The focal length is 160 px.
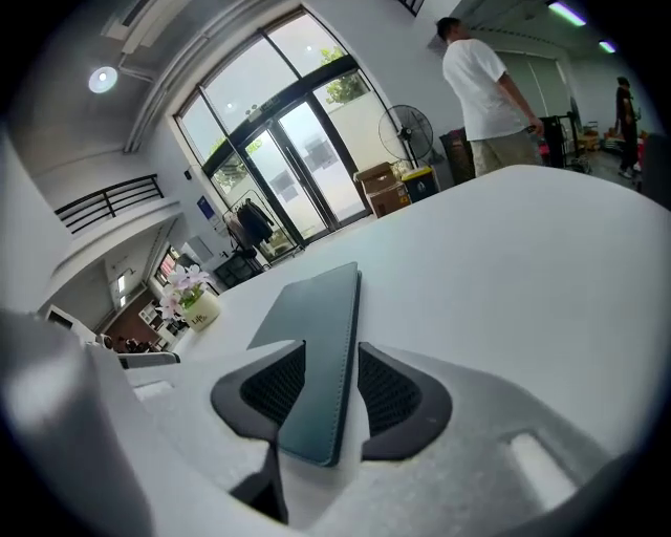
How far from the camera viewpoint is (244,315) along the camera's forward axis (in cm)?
32.0

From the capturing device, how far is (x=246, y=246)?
2806 mm

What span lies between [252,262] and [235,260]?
15.24 inches

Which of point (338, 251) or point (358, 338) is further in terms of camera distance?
point (338, 251)

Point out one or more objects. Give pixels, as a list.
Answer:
- notebook [315, 315]

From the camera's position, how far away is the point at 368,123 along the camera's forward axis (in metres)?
2.017

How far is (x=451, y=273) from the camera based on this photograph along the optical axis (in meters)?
0.151

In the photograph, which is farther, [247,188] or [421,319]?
[247,188]

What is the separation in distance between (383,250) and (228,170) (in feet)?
12.188

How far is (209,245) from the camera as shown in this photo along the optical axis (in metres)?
3.234

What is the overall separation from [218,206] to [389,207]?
3.196 metres

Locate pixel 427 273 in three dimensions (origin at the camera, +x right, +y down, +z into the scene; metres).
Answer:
(0.114, 0.010, 0.172)

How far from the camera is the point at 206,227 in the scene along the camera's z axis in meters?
2.977

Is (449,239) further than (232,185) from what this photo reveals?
No

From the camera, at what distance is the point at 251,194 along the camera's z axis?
2673 millimetres

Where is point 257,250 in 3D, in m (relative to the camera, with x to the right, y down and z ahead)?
(-1.616, -0.322, 3.294)

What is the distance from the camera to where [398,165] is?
2.288 meters

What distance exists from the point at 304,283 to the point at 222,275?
392.9 centimetres
